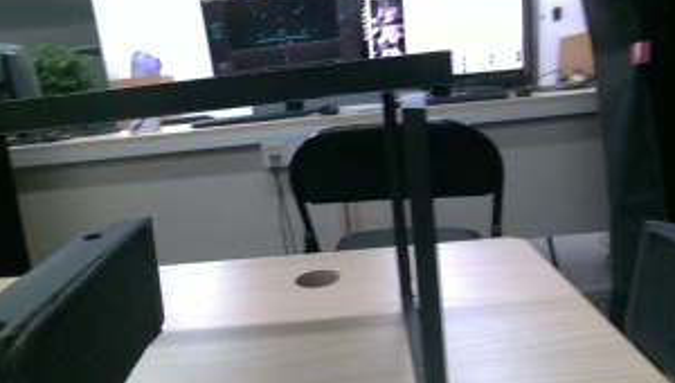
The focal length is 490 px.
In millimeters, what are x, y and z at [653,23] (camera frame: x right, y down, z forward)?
(769, -407, 1172)

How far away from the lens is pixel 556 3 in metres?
4.394

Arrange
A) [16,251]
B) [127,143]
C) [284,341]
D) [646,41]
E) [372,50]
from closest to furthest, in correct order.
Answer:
[284,341]
[646,41]
[16,251]
[127,143]
[372,50]

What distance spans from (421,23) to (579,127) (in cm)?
66.7

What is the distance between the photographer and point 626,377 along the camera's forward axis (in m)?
0.318

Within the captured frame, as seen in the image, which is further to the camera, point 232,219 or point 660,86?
point 232,219

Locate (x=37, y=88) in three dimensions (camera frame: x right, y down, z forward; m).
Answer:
(-1.293, -0.440, 2.127)

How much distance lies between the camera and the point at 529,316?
41.0 cm

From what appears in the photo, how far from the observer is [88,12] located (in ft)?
15.890

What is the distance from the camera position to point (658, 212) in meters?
1.238

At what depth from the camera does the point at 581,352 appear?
0.349 meters

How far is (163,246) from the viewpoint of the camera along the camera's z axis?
5.673 feet

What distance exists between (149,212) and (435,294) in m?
1.617

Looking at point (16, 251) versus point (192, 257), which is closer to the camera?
point (16, 251)

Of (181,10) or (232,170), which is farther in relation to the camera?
(181,10)

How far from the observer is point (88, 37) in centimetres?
487.0

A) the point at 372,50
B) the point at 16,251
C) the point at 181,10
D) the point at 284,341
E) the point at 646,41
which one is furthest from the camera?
the point at 181,10

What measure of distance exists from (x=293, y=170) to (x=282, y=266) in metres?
0.437

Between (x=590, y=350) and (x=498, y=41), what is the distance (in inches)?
64.24

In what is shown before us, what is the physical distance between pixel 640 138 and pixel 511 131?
16.99 inches

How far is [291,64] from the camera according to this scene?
193.4cm

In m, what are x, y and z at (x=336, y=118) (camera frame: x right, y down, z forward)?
(-0.003, -0.242, 1.632)

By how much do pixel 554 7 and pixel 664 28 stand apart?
12.028 feet
